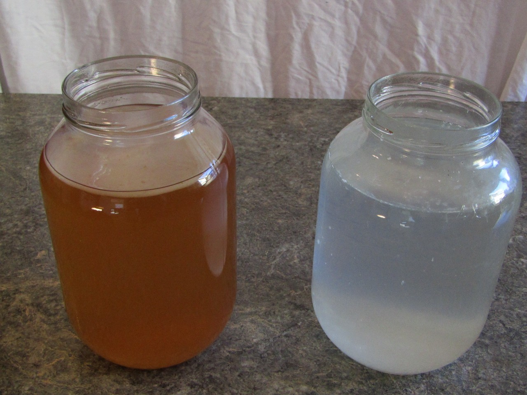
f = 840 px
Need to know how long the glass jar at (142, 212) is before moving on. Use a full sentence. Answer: A ruler laid along the glass jar at (142, 212) would read about 24.2cm.
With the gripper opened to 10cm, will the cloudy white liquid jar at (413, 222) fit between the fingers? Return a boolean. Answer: false
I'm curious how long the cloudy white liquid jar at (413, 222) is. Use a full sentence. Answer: The physical length of the cloudy white liquid jar at (413, 222) comes to roughly 24.3cm.
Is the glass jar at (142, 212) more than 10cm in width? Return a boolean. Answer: true
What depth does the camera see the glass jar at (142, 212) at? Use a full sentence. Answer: Relative to the camera, the glass jar at (142, 212) sits at a depth of 63.1cm.
